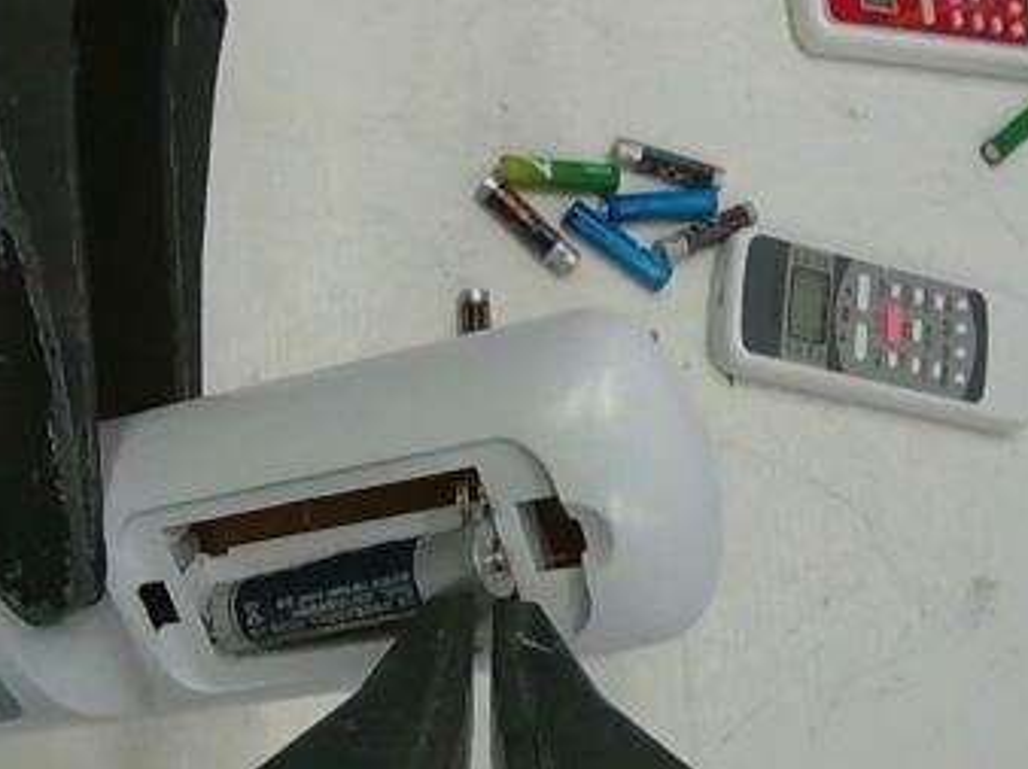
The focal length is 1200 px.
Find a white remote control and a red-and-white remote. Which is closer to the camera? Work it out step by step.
White remote control: at (807, 317), depth ≈ 42.8 cm
Red-and-white remote: at (950, 4), depth ≈ 47.3 cm
Compare the depths: 42.8 < 47.3
Closer: white remote control
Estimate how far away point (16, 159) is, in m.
0.13
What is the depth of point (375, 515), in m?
0.15
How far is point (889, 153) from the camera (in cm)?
47.2
